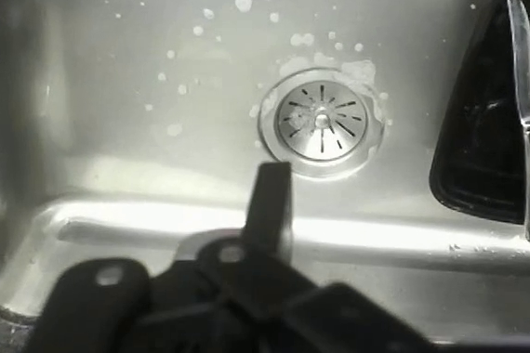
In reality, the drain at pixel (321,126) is 11 centimetres wide.
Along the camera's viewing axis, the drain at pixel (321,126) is 64 centimetres out.
